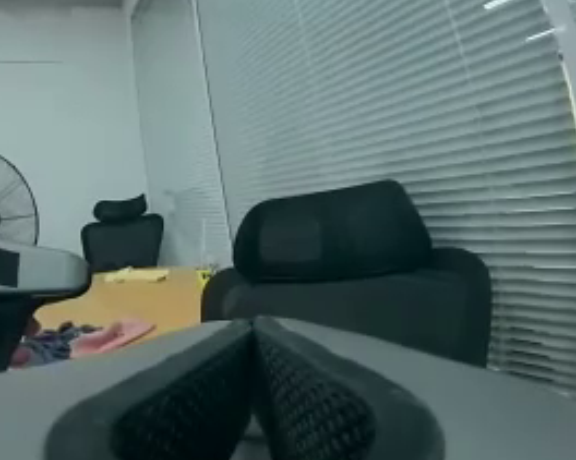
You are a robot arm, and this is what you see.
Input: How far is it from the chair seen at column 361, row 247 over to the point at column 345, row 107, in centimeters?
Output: 32.4 cm
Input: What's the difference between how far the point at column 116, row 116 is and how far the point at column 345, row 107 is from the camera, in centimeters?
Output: 124.7 cm
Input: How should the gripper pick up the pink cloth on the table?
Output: Pinch a raised fold and lift gently.
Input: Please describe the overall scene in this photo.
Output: The photo shows an indoor room with black office chairs placed around a light wooden table, on which several pieces of cloth are lying. Large windows or glass panels covered by horizontal blinds run along one side, and part of a fan is visible at the left edge. The dark jaws of a gripper occupy the bottom of the view.
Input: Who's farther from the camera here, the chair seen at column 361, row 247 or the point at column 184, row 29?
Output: the point at column 184, row 29
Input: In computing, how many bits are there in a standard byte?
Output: Eight bits.
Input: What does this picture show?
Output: It shows a gripper's view of an office-like room with black chairs, a wooden table holding cloths, and horizontal blinds.
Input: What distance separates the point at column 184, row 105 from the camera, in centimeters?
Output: 134.4 cm
